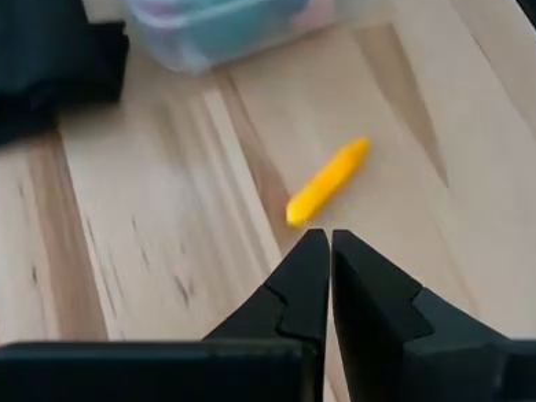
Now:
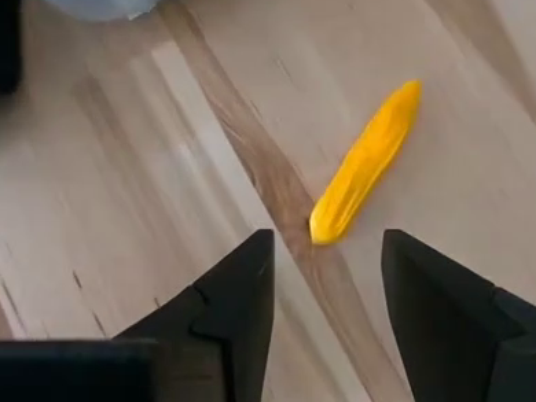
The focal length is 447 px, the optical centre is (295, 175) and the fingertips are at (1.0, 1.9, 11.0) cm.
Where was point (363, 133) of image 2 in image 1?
[327, 165]
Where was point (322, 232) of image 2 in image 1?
[293, 218]
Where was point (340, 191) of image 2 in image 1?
[308, 195]
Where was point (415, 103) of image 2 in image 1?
[363, 151]
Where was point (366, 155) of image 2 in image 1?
[327, 178]
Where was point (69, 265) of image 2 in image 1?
[131, 215]
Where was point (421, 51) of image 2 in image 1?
[372, 120]
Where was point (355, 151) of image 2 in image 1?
[320, 175]
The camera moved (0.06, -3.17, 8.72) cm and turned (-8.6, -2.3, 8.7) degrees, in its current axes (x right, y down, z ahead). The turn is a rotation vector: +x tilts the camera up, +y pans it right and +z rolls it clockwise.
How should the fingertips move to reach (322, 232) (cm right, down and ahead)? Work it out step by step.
Same point in image 1: (293, 218)
Lens distortion: small
Without the rotation = (293, 218) rotated by (8.6, 2.3, -8.7) degrees = (312, 149)
Shift in y = 149 - 232 = -83 px
Pixels from centre = 149 - 175 = -26 px
Depth = (focal length * move down - pixels from centre * move ahead) / shift = (447 * (-3.17) - (-26) * 8.72) / (-83) = (-1416.99 - (-226.72)) / (-83) = -1190.27 / (-83) = 14.3 cm
Right of the camera = (x - centre x) * depth / focal length = (322 - 295) * 14.3 / 447 = 0.9 cm
Down from the camera = (y - centre y) * depth / focal length = (232 - 175) * 14.3 / 447 = 1.8 cm
Offset = (right, down, depth) - fingertips = (0.9, 1.8, 14.3) - (1.0, 1.9, 11.0) = (-0.1, -0.1, 3.3) cm
Between the fingers? no
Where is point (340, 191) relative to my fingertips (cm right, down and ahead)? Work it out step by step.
Same point in image 1: (308, 195)
Lens distortion: small
Without the rotation = (308, 195) rotated by (8.6, 2.3, -8.7) degrees = (324, 124)
Shift in y = 124 - 191 = -67 px
Pixels from centre = 124 - 175 = -51 px
Depth = (focal length * move down - pixels from centre * move ahead) / shift = (447 * (-3.17) - (-51) * 8.72) / (-67) = (-1416.99 - (-444.72)) / (-67) = -972.27 / (-67) = 14.5 cm
Right of the camera = (x - centre x) * depth / focal length = (340 - 295) * 14.5 / 447 = 1.5 cm
Down from the camera = (y - centre y) * depth / focal length = (191 - 175) * 14.5 / 447 = 0.5 cm
Offset = (right, down, depth) - fingertips = (1.5, 0.5, 14.5) - (1.0, 1.9, 11.0) = (0.5, -1.4, 3.5) cm
Between the fingers? no
